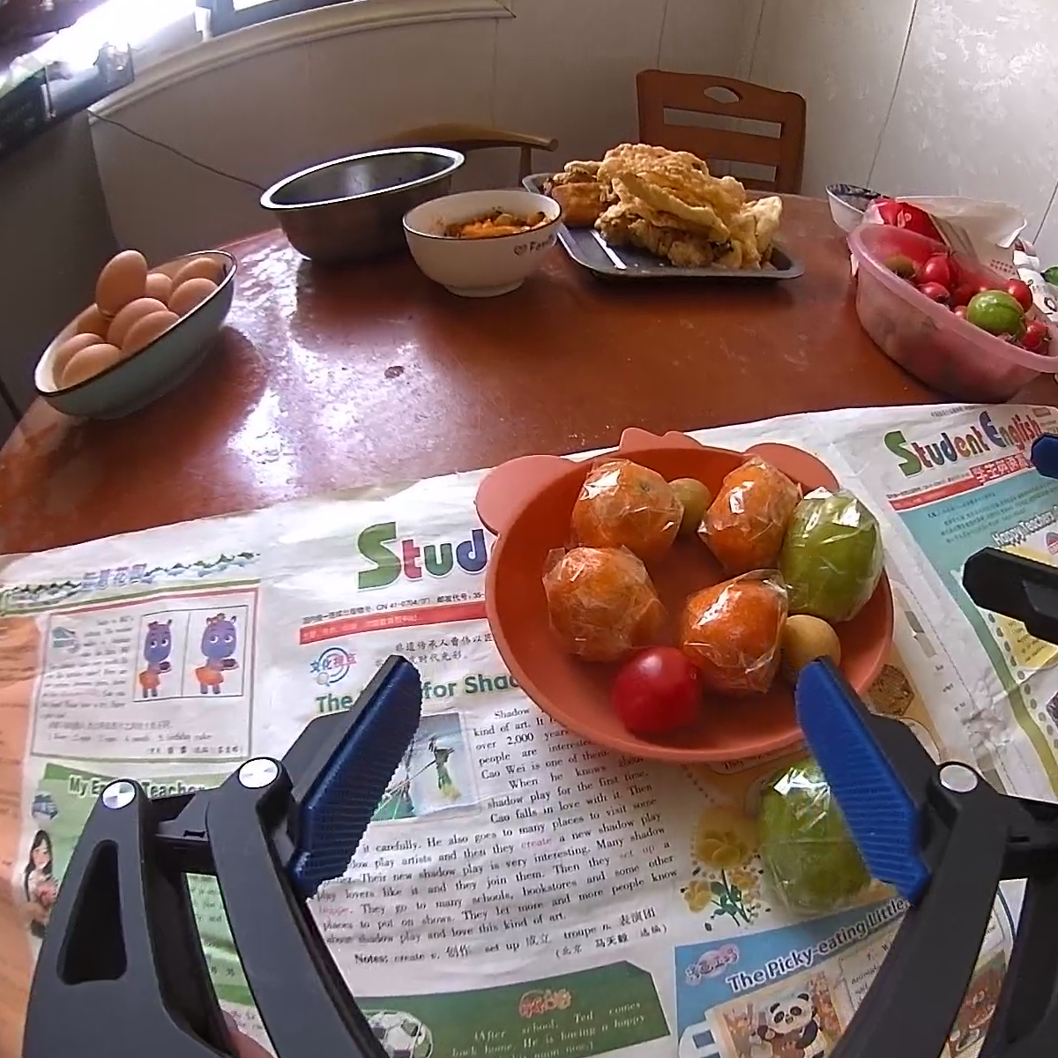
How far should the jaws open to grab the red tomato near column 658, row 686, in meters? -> Something like 0.029 meters.
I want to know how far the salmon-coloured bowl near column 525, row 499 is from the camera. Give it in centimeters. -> It's roughly 20.9 centimeters from the lens.
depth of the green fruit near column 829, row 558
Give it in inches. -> Roughly 7.4 inches.
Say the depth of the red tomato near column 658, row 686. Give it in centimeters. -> 16.4 centimeters or so.
